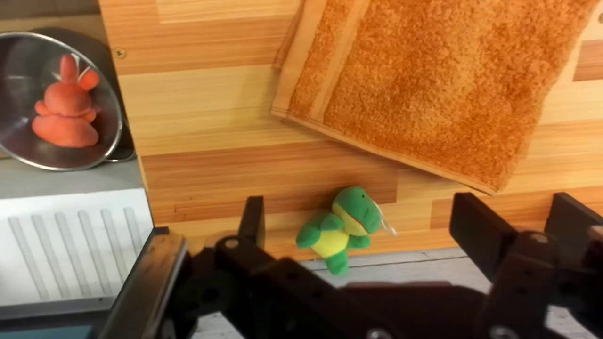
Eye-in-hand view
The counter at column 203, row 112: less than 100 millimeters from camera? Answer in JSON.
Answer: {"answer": false}
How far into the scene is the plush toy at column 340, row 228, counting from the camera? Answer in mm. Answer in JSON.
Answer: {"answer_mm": 263}
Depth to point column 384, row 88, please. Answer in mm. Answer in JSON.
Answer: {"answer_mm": 234}
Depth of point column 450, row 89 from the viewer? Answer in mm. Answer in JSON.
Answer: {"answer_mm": 233}
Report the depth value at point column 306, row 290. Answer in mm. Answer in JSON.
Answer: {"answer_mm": 83}
